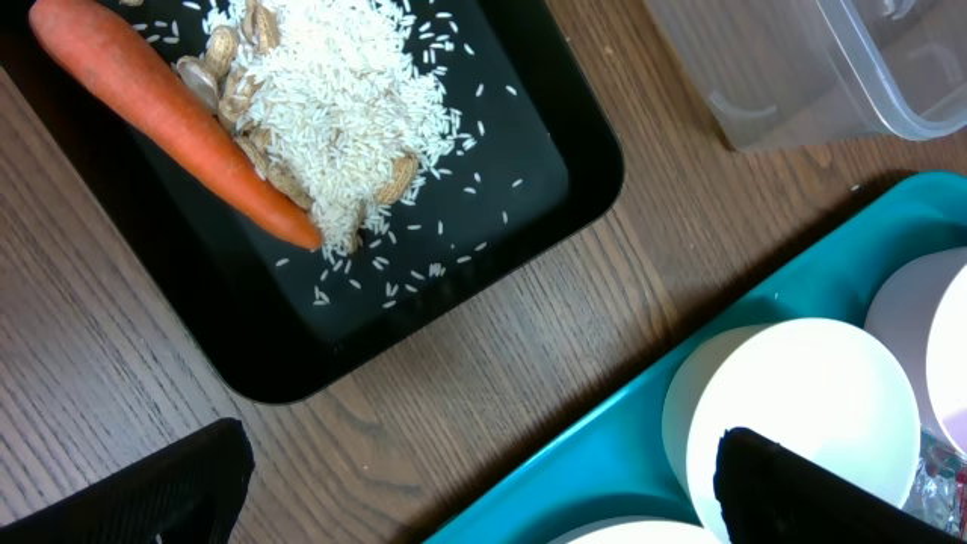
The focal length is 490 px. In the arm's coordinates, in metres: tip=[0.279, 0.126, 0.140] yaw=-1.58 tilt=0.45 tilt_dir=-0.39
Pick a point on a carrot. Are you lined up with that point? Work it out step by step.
Carrot: pixel (92, 43)
Going straight down, the gripper lands at: (428, 329)
Error right in the picture: about -0.128 m
Error up in the picture: about 0.113 m
Picture right, in the arm's axes = (cos(yaw), sin(yaw)) = (cos(-1.58), sin(-1.58)) = (-0.009, -1.000)
Picture up, in the arm's axes = (-sin(yaw), cos(yaw)) = (1.000, -0.009)
Move = error right * picture right + error up * picture up = -0.128 * (-0.009, -1.000) + 0.113 * (1.000, -0.009) = (0.114, 0.127) m
Target = tip + move = (0.279, 0.126) + (0.114, 0.127) = (0.393, 0.253) m
Distance to move = sqrt(0.114^2 + 0.127^2) = 0.171 m
Lined up (within 0.02 m)? 0.171 >= 0.02, so no
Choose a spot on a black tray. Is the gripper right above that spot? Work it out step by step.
Black tray: pixel (283, 345)
Going straight down, the gripper lands at: (428, 329)
Error right in the picture: about -0.067 m
Error up in the picture: about -0.007 m
Picture right, in the arm's axes = (cos(yaw), sin(yaw)) = (cos(-1.58), sin(-1.58)) = (-0.009, -1.000)
Picture up, in the arm's axes = (-sin(yaw), cos(yaw)) = (1.000, -0.009)
Move = error right * picture right + error up * picture up = -0.067 * (-0.009, -1.000) + (-0.007) * (1.000, -0.009) = (-0.006, 0.067) m
Target = tip + move = (0.279, 0.126) + (-0.006, 0.067) = (0.273, 0.193) m
Distance to move = sqrt((-0.006)^2 + 0.067^2) = 0.067 m
Lined up (within 0.02 m)? 0.067 >= 0.02, so no
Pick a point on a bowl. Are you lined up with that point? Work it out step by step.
Bowl: pixel (801, 380)
Going straight down, the gripper lands at: (428, 329)
Error right in the picture: about 0.194 m
Error up in the picture: about -0.027 m
Picture right, in the arm's axes = (cos(yaw), sin(yaw)) = (cos(-1.58), sin(-1.58)) = (-0.009, -1.000)
Picture up, in the arm's axes = (-sin(yaw), cos(yaw)) = (1.000, -0.009)
Move = error right * picture right + error up * picture up = 0.194 * (-0.009, -1.000) + (-0.027) * (1.000, -0.009) = (-0.029, -0.194) m
Target = tip + move = (0.279, 0.126) + (-0.029, -0.194) = (0.250, -0.068) m
Distance to move = sqrt((-0.029)^2 + (-0.194)^2) = 0.196 m
Lined up (within 0.02 m)? 0.196 >= 0.02, so no
